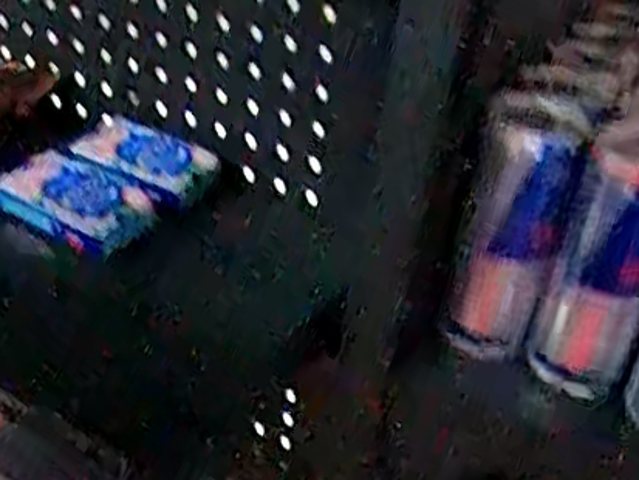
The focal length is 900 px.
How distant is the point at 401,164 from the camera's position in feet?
1.76

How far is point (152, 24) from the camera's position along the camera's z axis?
1.893ft

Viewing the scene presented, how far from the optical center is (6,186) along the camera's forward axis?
54.1 cm

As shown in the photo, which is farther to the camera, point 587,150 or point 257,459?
point 257,459

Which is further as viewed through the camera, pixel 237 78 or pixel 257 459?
pixel 257 459

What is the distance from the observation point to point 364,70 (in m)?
0.48

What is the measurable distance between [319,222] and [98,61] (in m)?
0.19

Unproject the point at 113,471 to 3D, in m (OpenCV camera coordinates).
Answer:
(-0.198, 0.222, 0.860)

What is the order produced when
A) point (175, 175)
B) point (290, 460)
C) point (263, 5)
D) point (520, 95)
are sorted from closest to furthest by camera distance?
point (520, 95)
point (263, 5)
point (175, 175)
point (290, 460)

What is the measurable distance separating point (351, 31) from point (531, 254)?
150 mm

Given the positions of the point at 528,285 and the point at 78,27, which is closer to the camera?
the point at 528,285

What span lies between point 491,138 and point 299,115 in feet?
0.55

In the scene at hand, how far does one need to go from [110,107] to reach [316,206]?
16.2cm

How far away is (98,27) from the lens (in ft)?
1.96

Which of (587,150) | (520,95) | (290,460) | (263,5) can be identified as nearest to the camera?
(587,150)

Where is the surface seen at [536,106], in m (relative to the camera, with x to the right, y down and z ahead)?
(0.113, -0.070, 0.469)

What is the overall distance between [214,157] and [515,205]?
21.5cm

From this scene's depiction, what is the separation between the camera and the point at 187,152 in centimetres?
58.1

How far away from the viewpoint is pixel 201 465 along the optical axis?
796 millimetres

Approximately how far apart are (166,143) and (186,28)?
7.6 centimetres

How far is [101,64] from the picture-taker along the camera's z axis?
612 millimetres

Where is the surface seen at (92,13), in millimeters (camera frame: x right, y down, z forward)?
(-151, -150, 593)

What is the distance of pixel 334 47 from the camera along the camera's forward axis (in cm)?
50.3
